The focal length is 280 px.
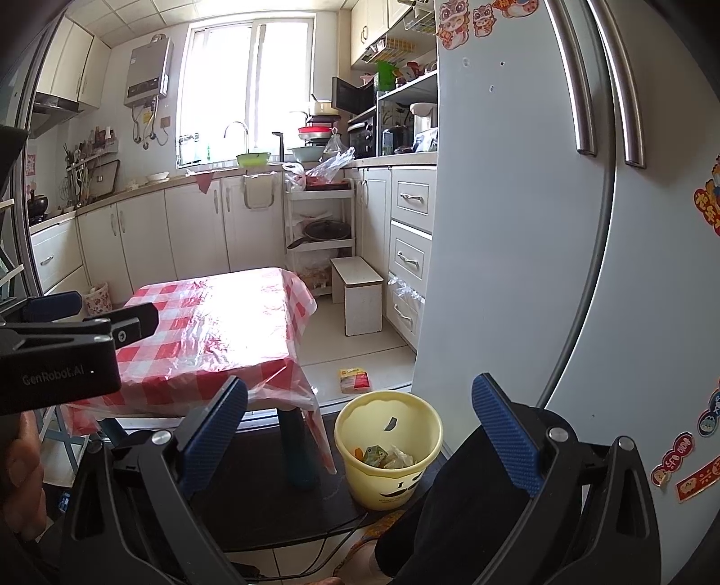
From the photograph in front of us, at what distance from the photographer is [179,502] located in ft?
0.14

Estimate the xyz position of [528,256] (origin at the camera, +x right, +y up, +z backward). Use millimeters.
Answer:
(254, 68, -358)

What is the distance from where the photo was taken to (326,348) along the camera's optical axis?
3.940ft

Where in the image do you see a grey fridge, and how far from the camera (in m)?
(563, 225), 0.287 m

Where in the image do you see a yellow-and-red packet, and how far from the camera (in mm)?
(356, 380), 975 mm

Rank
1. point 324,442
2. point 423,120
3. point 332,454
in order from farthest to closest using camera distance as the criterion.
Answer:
point 423,120
point 332,454
point 324,442

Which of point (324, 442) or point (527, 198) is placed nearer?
point (527, 198)

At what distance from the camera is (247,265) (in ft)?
5.33

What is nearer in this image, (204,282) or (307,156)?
(204,282)

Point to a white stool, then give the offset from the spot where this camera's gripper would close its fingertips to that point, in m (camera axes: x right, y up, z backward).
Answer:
(358, 295), offset (-0.008, 0.064, -1.083)

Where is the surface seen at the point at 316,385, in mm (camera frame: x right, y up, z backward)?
(-161, -310, -986)

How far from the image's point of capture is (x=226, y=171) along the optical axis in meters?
1.34

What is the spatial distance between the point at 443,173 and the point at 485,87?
213 millimetres

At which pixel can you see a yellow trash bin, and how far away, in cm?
[388, 443], 64.8 cm

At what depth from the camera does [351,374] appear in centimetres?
101.3

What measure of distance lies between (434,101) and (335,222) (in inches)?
36.93

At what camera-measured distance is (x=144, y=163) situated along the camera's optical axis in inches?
57.84

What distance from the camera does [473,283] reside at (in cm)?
49.3

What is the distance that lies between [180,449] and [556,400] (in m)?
0.44

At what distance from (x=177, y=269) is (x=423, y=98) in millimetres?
1785

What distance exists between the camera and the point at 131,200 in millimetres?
1174
